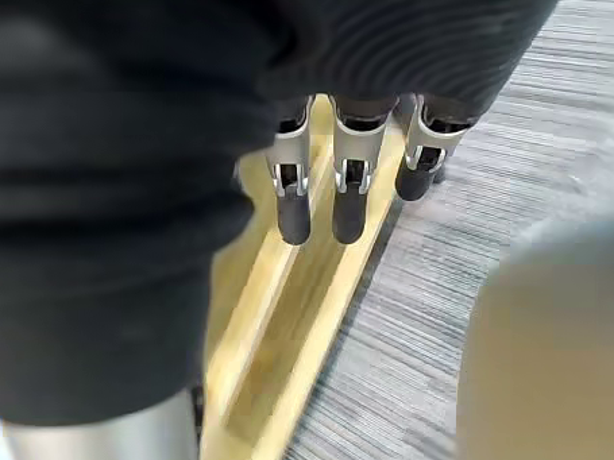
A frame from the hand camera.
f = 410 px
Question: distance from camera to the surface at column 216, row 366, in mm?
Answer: approx. 380 millimeters

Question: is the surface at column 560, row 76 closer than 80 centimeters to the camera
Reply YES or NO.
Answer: YES

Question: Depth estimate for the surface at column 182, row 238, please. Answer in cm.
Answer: approx. 5.4 centimeters

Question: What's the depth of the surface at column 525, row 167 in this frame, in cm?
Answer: approx. 55.0 centimeters

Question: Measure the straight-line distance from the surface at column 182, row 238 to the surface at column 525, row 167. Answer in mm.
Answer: approx. 594 millimeters

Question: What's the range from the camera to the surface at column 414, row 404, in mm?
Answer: approx. 545 millimeters

